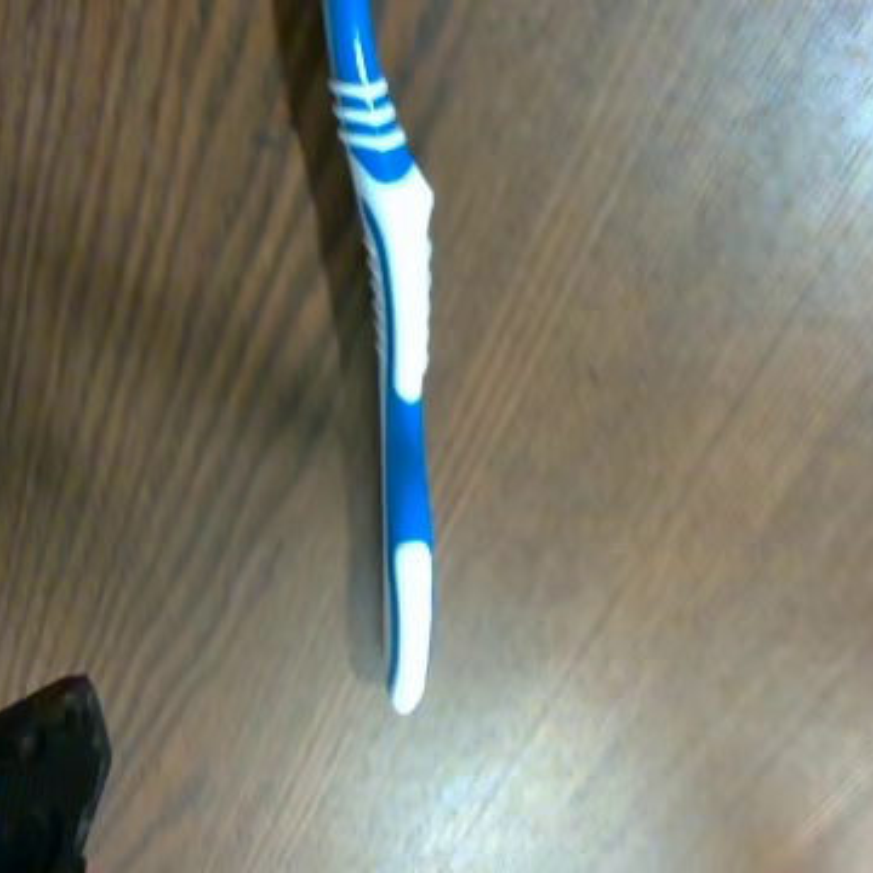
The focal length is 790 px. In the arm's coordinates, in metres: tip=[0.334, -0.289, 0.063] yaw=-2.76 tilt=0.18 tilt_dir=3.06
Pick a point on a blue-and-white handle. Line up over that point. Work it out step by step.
Blue-and-white handle: at (386, 178)
Where the gripper would land: (432, 459)
Error right in the picture ≈ -0.006 m
Error up in the picture ≈ 0.053 m
Picture right, in the arm's axes = (cos(yaw), sin(yaw)) = (cos(-2.76), sin(-2.76)) = (-0.928, -0.372)
Picture up, in the arm's axes = (-sin(yaw), cos(yaw)) = (0.372, -0.928)
Move = error right × picture right + error up × picture up = -0.006 × (-0.928, -0.372) + 0.053 × (0.372, -0.928) = (0.025, -0.047) m
Goal = tip + move = (0.334, -0.289) + (0.025, -0.047) = (0.359, -0.336) m
Distance to move = √(0.025² + (-0.047)²) = 0.053 m
Lined up before the move (within 0.02 m)? 0.053 ≥ 0.02, so no
